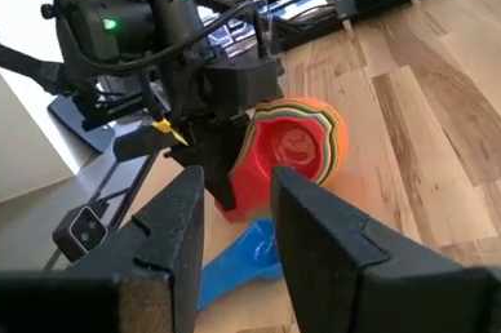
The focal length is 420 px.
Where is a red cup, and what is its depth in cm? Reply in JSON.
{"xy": [295, 155], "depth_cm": 35.8}
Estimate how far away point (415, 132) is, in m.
0.388
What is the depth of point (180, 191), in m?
0.087
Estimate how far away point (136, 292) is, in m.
0.038
